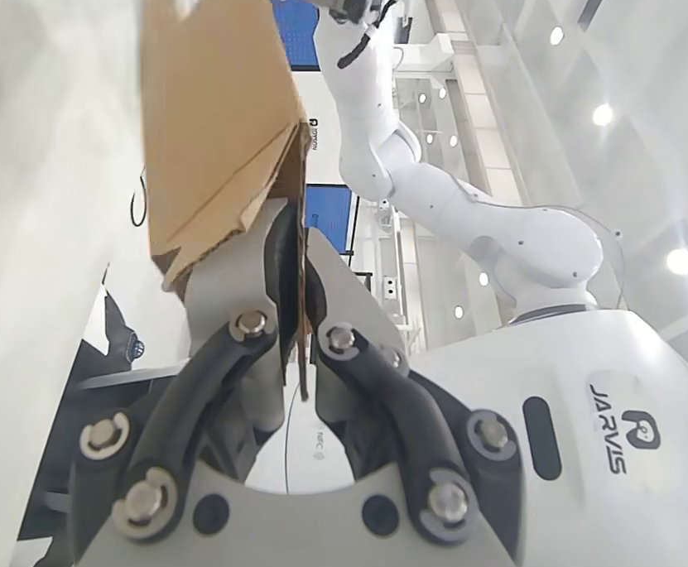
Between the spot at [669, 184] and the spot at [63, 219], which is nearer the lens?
the spot at [63, 219]
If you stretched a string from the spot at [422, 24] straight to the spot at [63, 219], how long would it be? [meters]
7.19 m
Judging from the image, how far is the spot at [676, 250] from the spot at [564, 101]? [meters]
2.17 m
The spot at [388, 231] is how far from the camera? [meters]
5.99 m
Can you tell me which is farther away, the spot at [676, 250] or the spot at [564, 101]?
the spot at [564, 101]
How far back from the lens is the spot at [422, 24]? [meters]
5.99 m
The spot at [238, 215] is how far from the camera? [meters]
0.09 m
